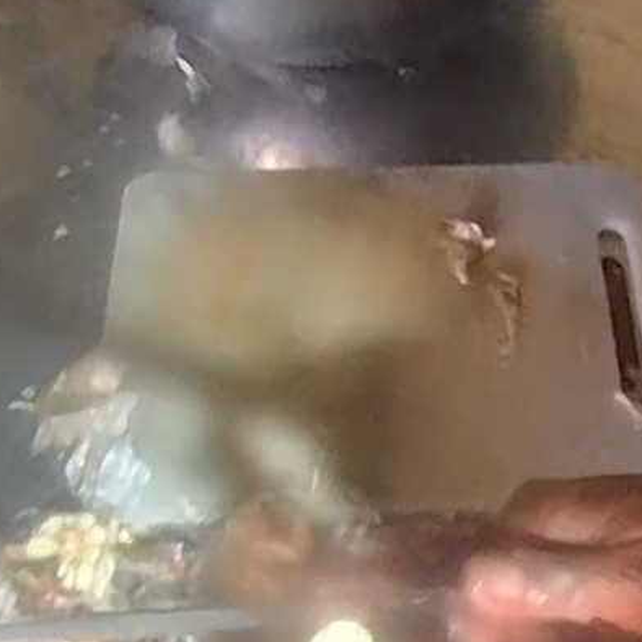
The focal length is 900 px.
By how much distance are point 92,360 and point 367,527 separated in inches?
7.48

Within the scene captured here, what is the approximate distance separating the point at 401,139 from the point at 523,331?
0.209m

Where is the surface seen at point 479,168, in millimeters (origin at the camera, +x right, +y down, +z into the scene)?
(108, -103, 602)

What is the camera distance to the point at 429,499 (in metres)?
0.507

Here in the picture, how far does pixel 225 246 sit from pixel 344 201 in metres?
0.083

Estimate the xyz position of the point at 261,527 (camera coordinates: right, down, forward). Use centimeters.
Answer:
(-3.0, 10.6, 47.2)

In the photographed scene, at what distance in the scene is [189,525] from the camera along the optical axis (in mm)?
513

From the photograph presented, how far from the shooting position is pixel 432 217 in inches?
22.86

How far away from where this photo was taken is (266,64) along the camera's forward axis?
0.668m

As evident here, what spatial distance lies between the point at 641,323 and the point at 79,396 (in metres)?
0.342

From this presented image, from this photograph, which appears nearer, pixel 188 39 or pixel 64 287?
pixel 64 287

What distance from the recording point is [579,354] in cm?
53.1

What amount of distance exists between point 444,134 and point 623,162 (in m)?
0.134

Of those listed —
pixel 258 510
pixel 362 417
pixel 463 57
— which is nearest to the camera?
pixel 258 510

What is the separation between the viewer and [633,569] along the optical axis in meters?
0.284

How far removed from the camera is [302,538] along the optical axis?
1.528ft

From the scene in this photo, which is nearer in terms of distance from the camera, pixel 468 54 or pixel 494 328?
pixel 494 328

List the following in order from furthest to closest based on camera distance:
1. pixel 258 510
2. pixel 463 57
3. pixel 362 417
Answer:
pixel 463 57 → pixel 362 417 → pixel 258 510

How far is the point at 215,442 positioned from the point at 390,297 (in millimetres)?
136

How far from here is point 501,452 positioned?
514 millimetres

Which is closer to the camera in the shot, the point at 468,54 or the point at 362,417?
the point at 362,417

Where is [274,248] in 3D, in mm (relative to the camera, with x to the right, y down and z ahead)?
(-28, -46, 575)

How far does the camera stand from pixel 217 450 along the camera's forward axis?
20.74 inches
